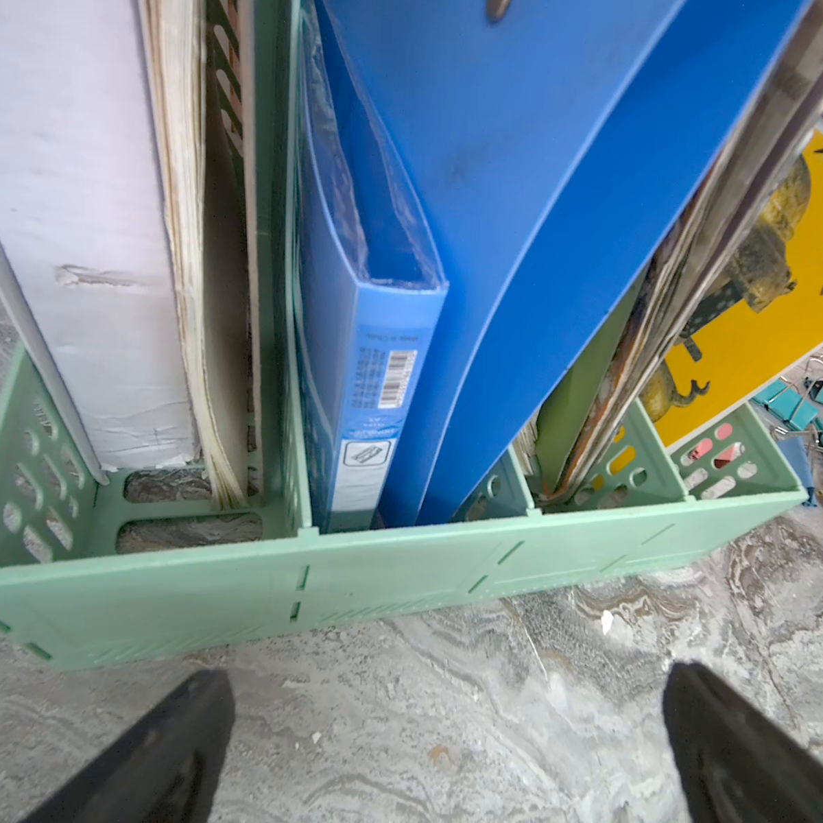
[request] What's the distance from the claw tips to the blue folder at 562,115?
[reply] 3.9 in
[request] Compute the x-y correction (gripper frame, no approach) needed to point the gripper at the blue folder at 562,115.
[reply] right 0.7 in; up 3.8 in
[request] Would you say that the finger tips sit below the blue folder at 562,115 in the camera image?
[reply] yes
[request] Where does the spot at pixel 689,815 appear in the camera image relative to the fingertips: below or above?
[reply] below
